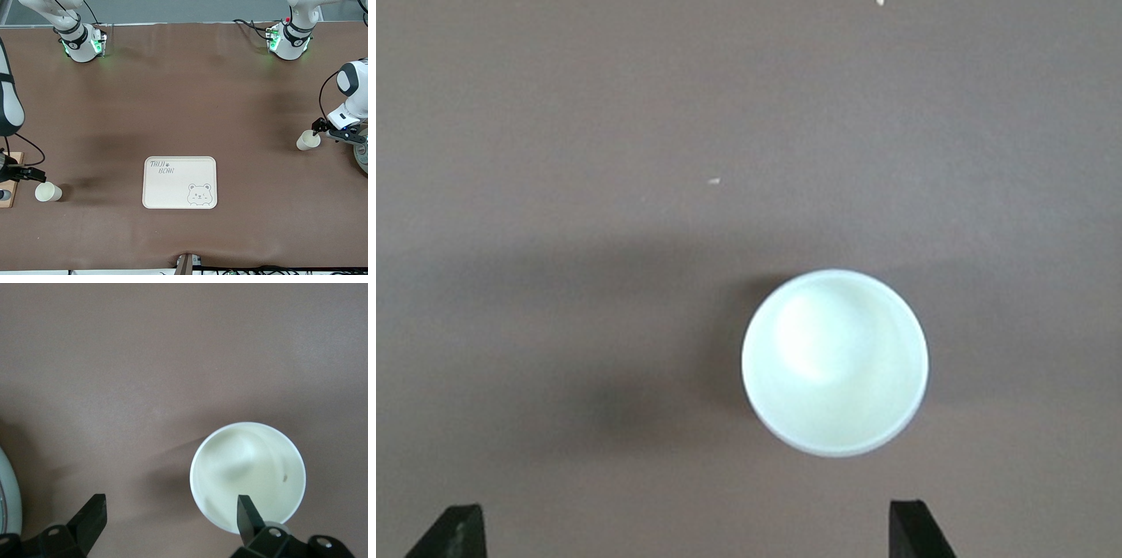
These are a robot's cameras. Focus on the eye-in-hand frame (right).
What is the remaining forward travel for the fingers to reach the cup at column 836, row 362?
Approximately 181 mm.
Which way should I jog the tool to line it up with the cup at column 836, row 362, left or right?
Right, as far as I can tell.
